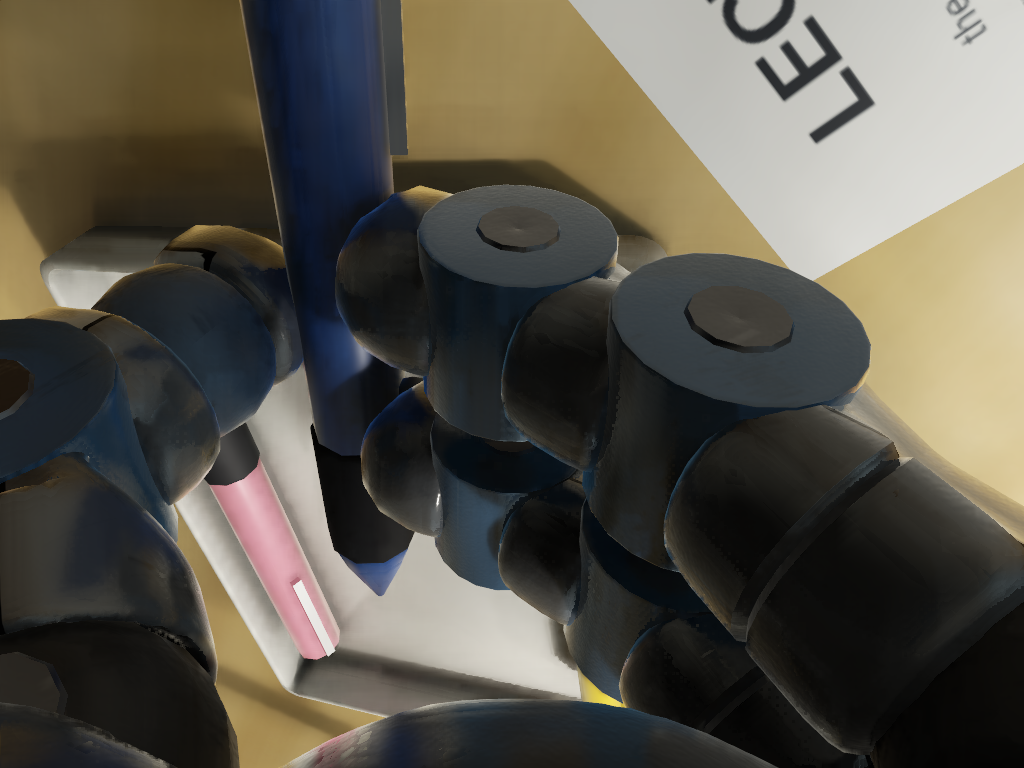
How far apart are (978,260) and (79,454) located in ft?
0.457

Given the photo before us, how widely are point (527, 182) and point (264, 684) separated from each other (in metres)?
0.287

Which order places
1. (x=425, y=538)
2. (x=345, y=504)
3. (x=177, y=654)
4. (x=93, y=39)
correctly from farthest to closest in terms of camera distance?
1. (x=425, y=538)
2. (x=93, y=39)
3. (x=345, y=504)
4. (x=177, y=654)

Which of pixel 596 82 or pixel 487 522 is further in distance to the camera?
pixel 596 82

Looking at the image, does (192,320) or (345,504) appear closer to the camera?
(192,320)

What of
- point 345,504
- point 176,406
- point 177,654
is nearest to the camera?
point 177,654

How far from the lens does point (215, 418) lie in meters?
0.091

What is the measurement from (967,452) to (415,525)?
0.120 m

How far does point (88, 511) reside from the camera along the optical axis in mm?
66

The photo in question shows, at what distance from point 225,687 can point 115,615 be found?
0.339 m

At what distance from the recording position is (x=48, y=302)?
214 mm

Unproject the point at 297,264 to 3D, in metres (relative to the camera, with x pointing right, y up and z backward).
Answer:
(-0.027, 0.015, -0.095)

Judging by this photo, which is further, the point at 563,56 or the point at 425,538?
the point at 425,538

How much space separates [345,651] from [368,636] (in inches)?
0.79

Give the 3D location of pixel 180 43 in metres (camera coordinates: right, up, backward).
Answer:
(-0.066, 0.068, -0.150)

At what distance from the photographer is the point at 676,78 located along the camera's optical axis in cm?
12.7

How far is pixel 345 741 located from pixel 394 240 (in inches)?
2.05

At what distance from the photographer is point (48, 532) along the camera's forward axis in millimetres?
62

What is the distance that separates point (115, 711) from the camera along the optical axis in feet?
0.176

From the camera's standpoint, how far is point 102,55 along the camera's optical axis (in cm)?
15.7

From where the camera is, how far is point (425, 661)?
27.6 cm

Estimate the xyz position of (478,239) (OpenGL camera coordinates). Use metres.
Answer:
(-0.003, 0.015, -0.077)

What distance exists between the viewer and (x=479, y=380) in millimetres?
80
